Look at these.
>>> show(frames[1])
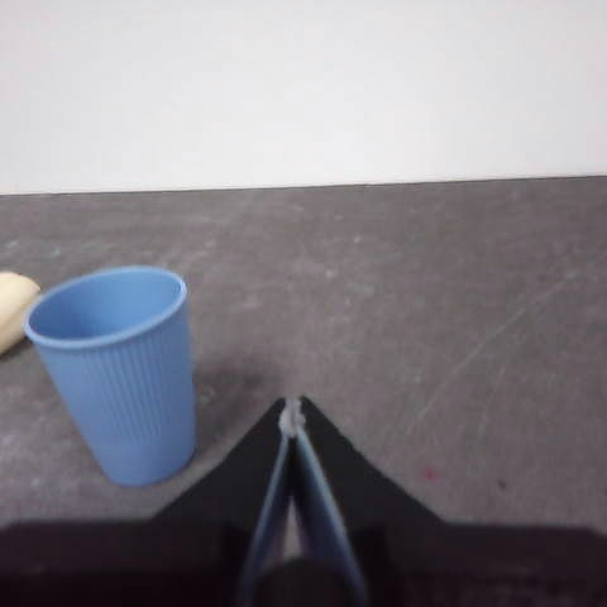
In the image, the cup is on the left.
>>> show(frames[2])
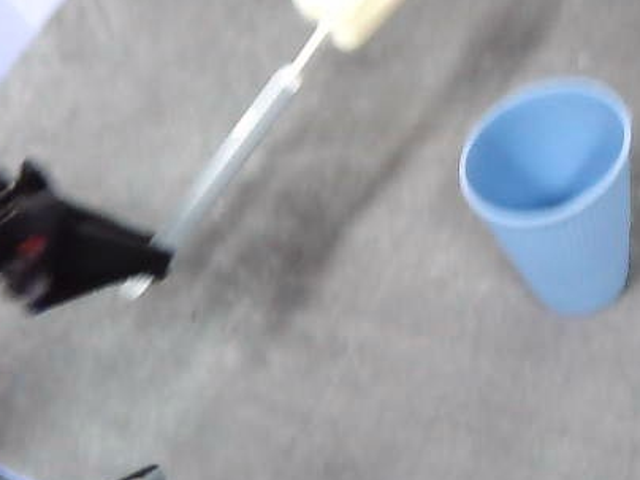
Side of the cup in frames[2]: right.
